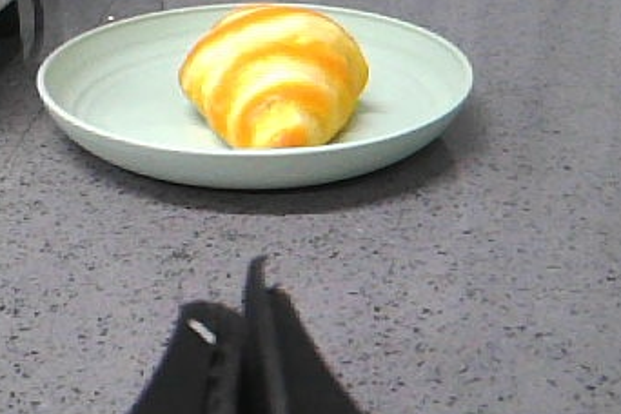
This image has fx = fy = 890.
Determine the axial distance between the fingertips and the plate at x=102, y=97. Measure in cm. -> 31.4 cm.
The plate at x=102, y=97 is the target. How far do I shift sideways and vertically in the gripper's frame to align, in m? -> 0.063 m left, 0.070 m down.
